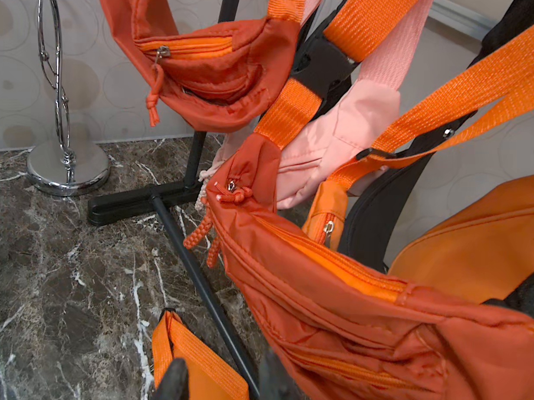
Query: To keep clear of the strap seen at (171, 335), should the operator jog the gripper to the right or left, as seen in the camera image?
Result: right
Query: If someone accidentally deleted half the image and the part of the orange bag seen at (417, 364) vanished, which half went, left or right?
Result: right
